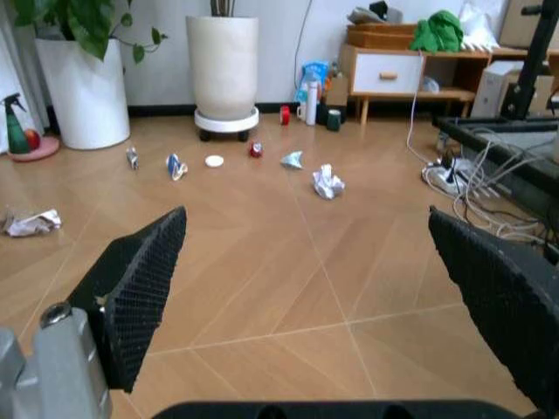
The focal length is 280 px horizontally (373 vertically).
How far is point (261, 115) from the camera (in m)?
2.020
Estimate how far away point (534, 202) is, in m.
1.102
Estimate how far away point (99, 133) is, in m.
1.461
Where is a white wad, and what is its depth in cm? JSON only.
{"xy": [328, 182], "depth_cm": 118.3}
